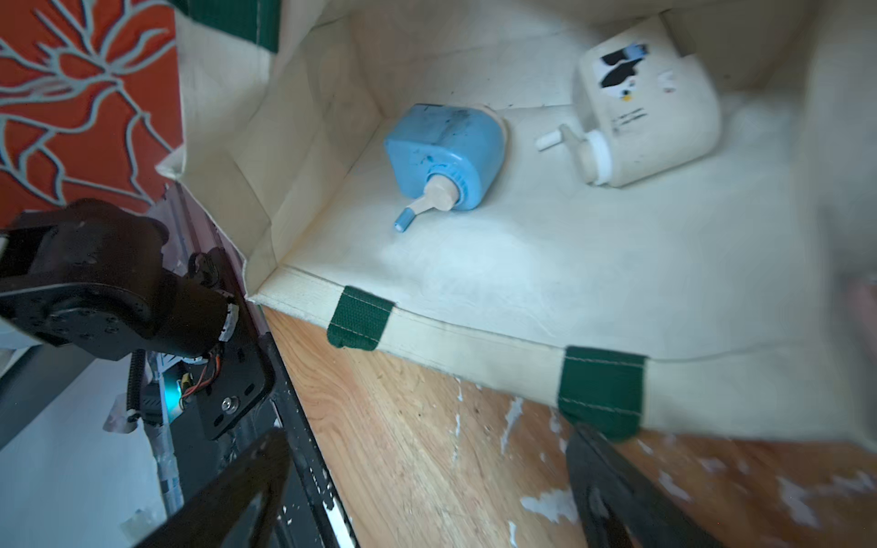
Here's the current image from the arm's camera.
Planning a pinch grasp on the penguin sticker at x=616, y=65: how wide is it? roughly 2.5 centimeters
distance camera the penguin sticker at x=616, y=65 roughly 19.4 centimeters
